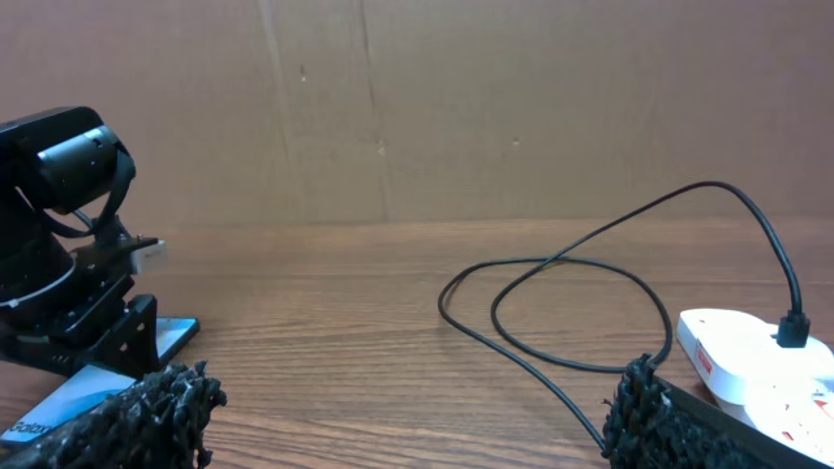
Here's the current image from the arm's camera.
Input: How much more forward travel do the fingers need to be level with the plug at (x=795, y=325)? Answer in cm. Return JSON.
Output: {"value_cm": 13.9}
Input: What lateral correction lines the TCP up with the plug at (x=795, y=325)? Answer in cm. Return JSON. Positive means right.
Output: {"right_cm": 23.2}
